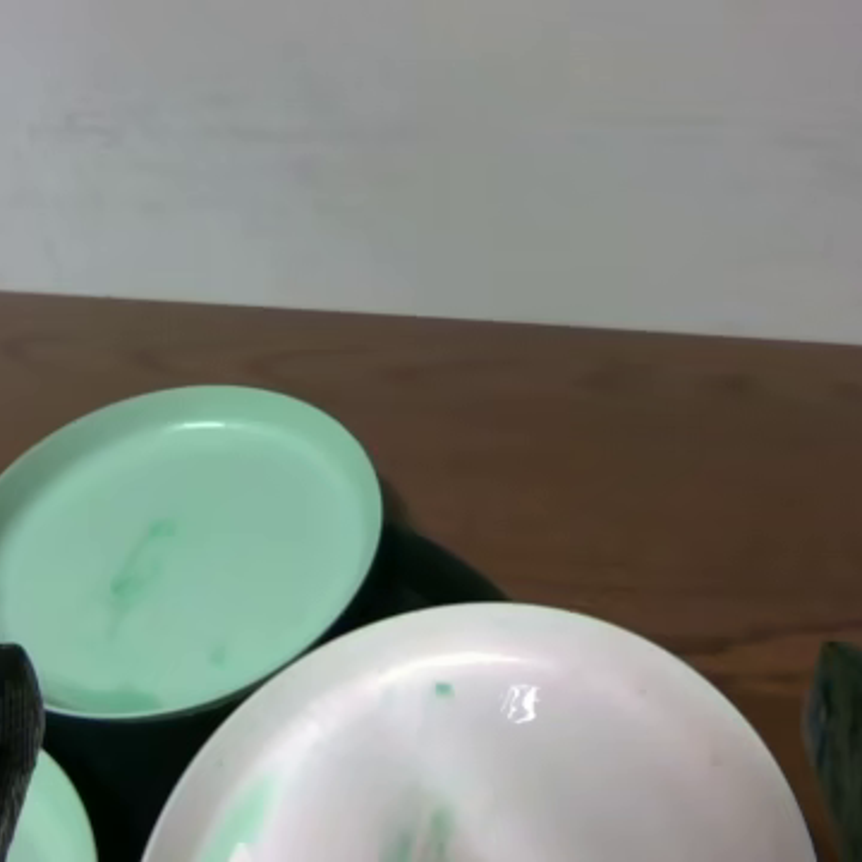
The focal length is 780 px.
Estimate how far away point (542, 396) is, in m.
0.502
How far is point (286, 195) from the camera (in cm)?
58.9
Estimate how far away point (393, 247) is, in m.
0.591
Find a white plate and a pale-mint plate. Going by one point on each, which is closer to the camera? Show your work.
White plate: pixel (489, 731), depth ≈ 26.8 cm
Pale-mint plate: pixel (168, 539), depth ≈ 34.8 cm
Depths: 26.8 < 34.8
Closer: white plate
